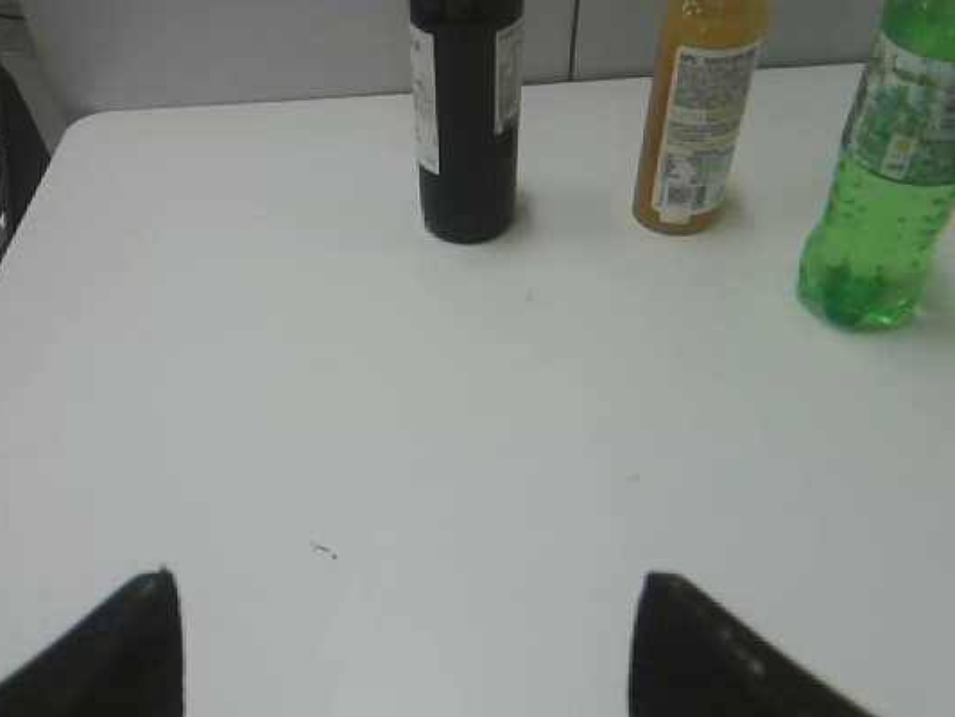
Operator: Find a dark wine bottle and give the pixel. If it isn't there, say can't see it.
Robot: 466,117
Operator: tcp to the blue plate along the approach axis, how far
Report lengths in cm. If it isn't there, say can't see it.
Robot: can't see it
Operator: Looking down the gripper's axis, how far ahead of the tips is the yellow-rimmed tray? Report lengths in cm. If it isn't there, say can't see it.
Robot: can't see it
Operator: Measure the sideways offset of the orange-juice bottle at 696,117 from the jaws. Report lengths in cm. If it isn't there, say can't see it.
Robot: Right 15.5 centimetres
